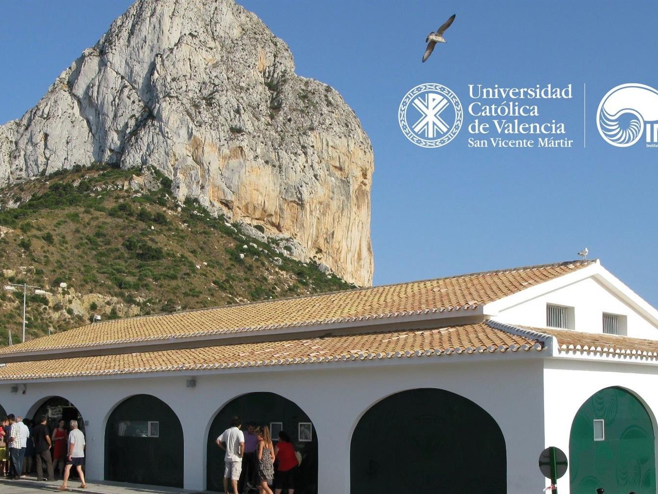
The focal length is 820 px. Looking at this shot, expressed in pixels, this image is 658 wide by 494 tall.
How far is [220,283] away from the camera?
227ft

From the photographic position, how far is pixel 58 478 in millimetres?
22194

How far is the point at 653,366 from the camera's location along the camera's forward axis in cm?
1754

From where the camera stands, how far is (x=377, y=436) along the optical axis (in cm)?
1647

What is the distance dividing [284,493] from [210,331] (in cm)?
733

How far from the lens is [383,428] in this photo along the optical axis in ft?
53.8

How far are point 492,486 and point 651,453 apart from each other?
4.52 metres

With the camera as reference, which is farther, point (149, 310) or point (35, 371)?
point (149, 310)

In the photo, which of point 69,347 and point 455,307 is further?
point 69,347

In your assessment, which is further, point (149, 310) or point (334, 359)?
point (149, 310)

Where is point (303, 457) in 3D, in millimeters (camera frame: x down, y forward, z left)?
(4493, 17633, 558)

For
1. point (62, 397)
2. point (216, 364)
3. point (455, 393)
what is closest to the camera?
point (455, 393)

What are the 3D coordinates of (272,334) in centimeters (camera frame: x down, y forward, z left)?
(233, 2189, 150)

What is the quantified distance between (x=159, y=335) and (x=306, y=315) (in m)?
5.10

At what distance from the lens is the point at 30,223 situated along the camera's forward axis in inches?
2666

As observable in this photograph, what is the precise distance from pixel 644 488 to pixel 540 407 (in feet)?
14.7

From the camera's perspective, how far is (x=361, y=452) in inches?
656

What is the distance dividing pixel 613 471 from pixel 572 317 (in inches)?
184

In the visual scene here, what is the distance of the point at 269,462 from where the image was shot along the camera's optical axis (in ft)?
52.8

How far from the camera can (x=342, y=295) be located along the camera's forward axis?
85.5 feet

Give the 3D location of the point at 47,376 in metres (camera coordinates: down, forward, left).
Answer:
(3.62, 22.72, 7.87)

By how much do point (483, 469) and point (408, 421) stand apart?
67.9 inches

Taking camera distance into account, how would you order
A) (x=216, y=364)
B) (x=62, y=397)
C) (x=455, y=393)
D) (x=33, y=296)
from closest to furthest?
(x=455, y=393), (x=216, y=364), (x=62, y=397), (x=33, y=296)
